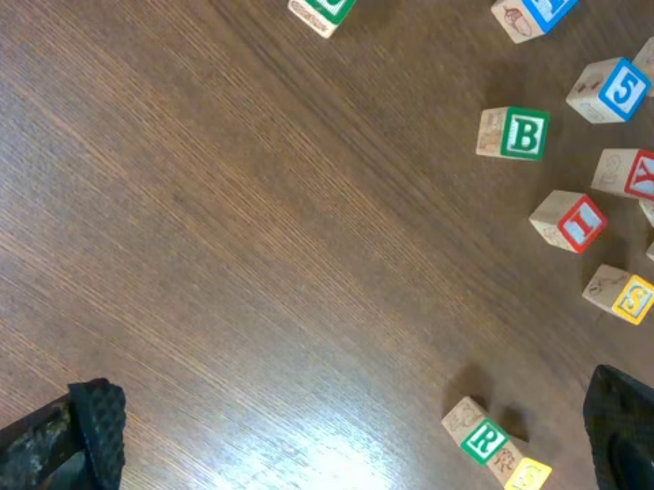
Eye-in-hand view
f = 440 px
Prompt: Can you tell how far the surface at <502, 309> is from the camera?
A. 12.0 cm
B. 16.8 cm
C. 33.1 cm
D. 23.6 cm
Response: C.

Prompt: At what distance from the camera does the surface at <544, 158> appear?
A. 31.1 cm
B. 50.3 cm
Response: A.

Prompt: Is the separation between the surface at <304, 437> and the camera under 20 cm?
A. No
B. Yes
Response: A.

Prompt: Is the surface at <412, 33> less than 20 cm out from the lens?
A. Yes
B. No
Response: B.

Prompt: From this vantage point, how far off is the surface at <267, 105>?
A. 112.6 cm
B. 27.2 cm
C. 55.4 cm
Response: B.

Prompt: How far does the camera sit from the surface at <312, 60>?
A. 27.1 cm
B. 42.7 cm
C. 67.2 cm
D. 105.8 cm
Response: A.

Prompt: Guess how far the surface at <519, 112> is from the lens.
A. 5.8 cm
B. 26.8 cm
C. 12.5 cm
D. 2.7 cm
Response: B.

Prompt: Straight-line distance, the surface at <304, 437> to the surface at <544, 158>?
A. 14.1 cm
B. 50.6 cm
C. 26.8 cm
Response: C.

